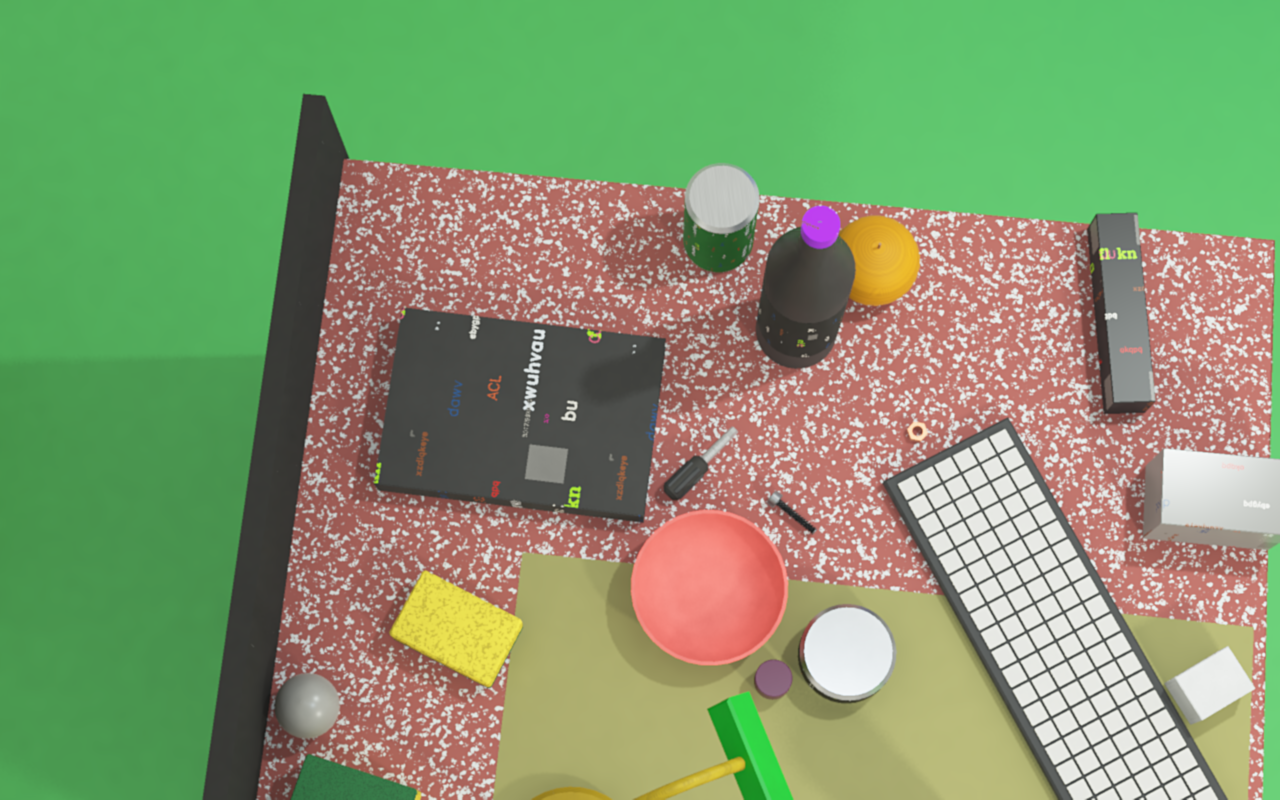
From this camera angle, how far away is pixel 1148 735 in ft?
6.144

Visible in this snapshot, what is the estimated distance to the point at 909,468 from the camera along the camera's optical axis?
193.7 centimetres

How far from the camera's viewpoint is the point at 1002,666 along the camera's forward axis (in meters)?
1.888

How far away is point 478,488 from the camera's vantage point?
6.292ft

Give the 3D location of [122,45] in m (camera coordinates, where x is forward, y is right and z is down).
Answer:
(2.844, -0.689, -0.472)

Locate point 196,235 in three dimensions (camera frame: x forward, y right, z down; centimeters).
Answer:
(277.8, -57.7, -21.4)

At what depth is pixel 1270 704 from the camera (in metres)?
2.621

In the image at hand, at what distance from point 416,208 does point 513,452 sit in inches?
10.36

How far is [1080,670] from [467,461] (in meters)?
0.576

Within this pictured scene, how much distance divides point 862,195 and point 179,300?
89.6 centimetres

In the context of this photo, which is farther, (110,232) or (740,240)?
(110,232)

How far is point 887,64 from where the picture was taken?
2831 millimetres

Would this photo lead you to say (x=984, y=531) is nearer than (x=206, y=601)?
Yes

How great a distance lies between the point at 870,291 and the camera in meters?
1.932

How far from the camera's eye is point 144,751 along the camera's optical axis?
2.615 meters

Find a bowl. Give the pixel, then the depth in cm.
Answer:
(709, 587), 192.0 cm

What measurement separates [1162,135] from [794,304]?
3.891ft

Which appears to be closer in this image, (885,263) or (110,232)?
(885,263)

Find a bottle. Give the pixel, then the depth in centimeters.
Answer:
(805, 291), 177.5 centimeters
